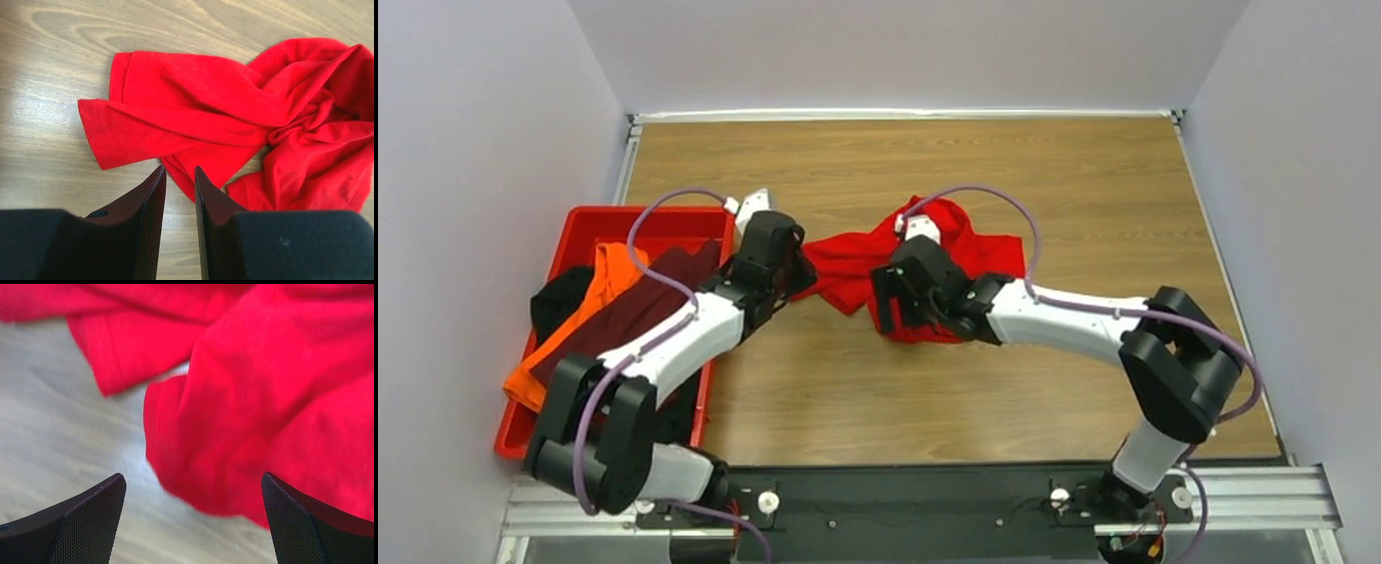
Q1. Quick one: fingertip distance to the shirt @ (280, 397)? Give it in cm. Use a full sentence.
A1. The straight-line distance between the gripper tips and the shirt @ (280, 397) is 7.2 centimeters.

